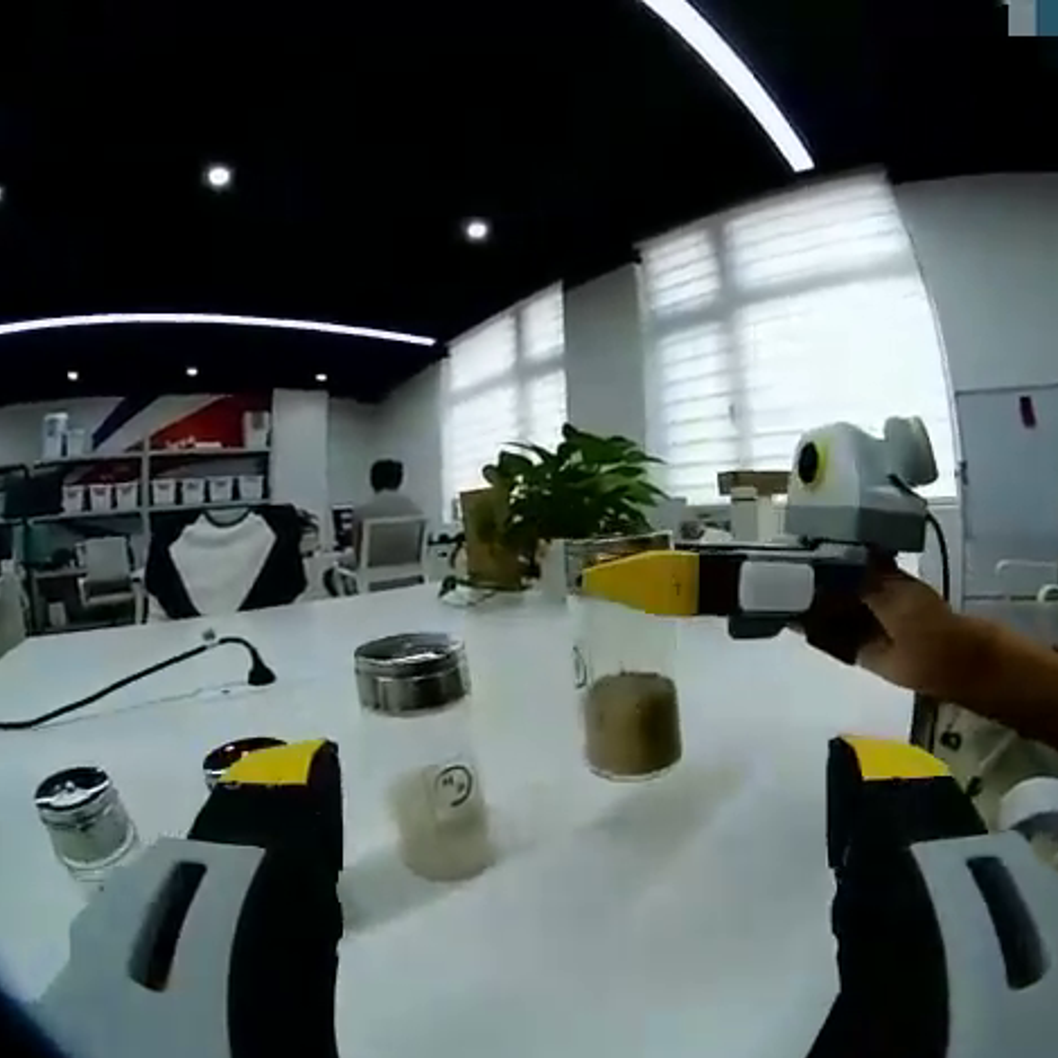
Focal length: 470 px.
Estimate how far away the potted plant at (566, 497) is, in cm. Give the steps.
True size ≈ 34.0 cm
Edges: (504, 542), (638, 447)
Size in the image = √((638 − 504)² + (542 − 447)²) = 164 px
Depth = focal length × true size / size in the image = 470 × 34.0 / 164 = 97.4 cm
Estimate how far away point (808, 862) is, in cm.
17.7
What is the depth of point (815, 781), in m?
0.252
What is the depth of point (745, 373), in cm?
231.3
